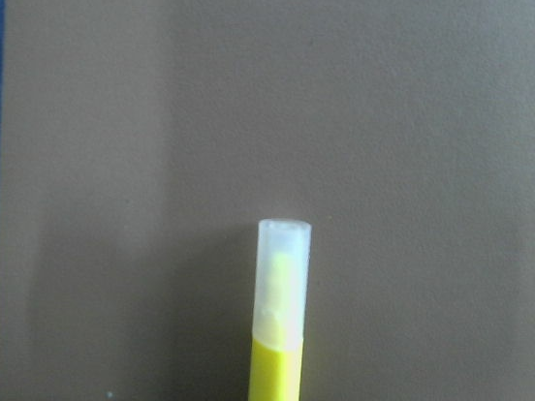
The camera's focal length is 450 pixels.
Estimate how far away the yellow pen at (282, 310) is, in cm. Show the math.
Real size ≈ 1.6 cm
Endpoints: (252, 309), (305, 312)
Size in pixels = √((305 − 252)² + (312 − 309)²) = 53 px
Distance from the camera = focal length × real size / size in pixels = 450 × 1.6 / 53 = 13.6 cm
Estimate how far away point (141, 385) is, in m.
0.15
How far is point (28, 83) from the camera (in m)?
0.14
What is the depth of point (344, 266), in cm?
14.3
